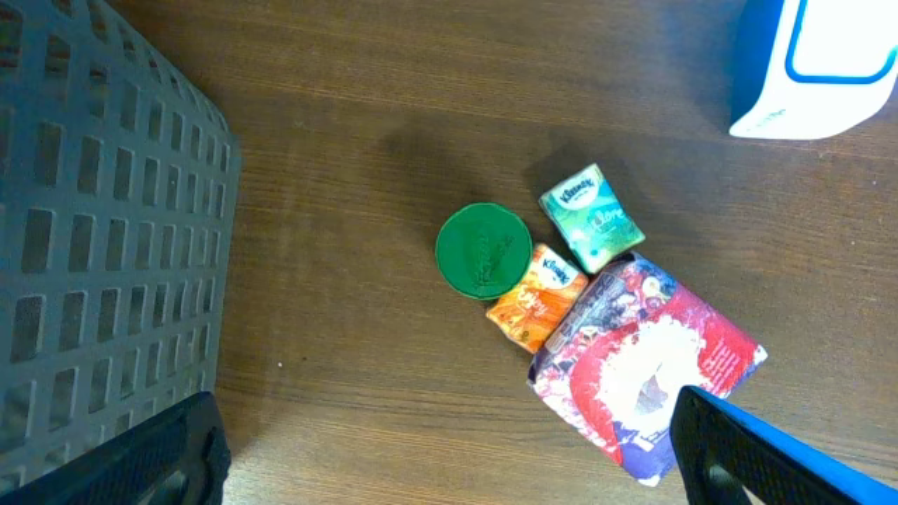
Give me the range from the camera to the green lid. Measure in mm. Return JSON. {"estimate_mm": 310}
Give me the range from the camera to the teal packet. Measure in mm. Return JSON. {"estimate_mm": 361}
Give me the range from the camera to the grey basket. Measure in mm. Return JSON. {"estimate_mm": 240}
Okay, and how long is the teal packet? Measure in mm. Return JSON. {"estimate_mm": 72}
Grasp planning: width of the green lid? Measure in mm. Return JSON. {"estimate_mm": 64}
the teal packet, width
Measure in mm. Return JSON. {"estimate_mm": 50}
